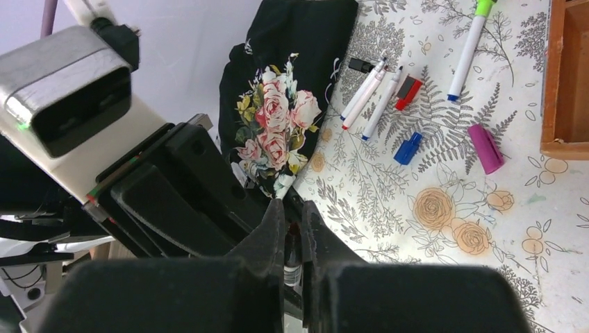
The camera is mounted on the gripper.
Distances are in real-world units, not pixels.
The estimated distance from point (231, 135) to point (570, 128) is 17.8 in.
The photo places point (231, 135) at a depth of 21.2 in.
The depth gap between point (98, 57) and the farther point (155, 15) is 16.5 in.
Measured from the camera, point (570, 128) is 7.9 in away.
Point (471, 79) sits 10.3 in from the camera.
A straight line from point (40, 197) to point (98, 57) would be 4.4 in long.
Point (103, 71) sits 4.4 in from the camera.
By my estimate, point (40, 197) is 6.8 in from the camera.
